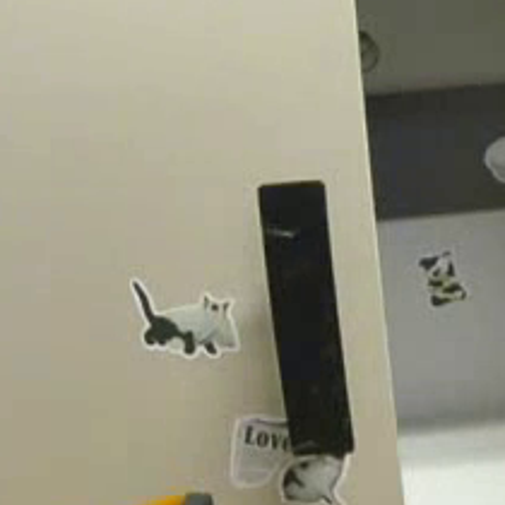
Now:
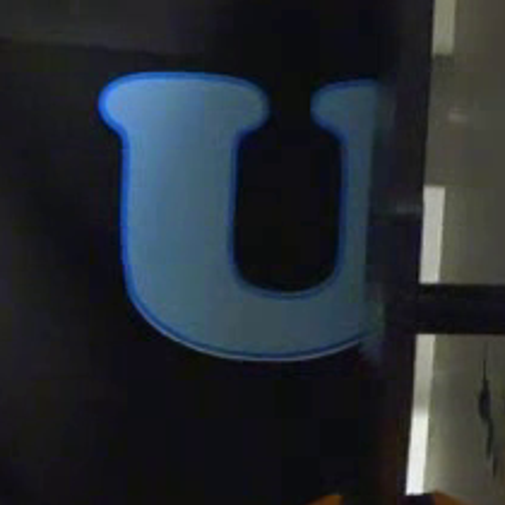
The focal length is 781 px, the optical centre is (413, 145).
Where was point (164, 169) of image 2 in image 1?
out of view
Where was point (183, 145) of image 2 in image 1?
out of view
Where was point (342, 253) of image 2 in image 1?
hidden
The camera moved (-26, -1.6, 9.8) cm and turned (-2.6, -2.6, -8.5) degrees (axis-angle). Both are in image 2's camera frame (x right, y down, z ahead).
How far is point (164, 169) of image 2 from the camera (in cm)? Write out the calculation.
Same point in image 1: out of view, so can't triangulate
Depth ≈ 72.1 cm
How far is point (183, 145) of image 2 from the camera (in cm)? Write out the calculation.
Same point in image 1: out of view, so can't triangulate
Depth ≈ 72.2 cm
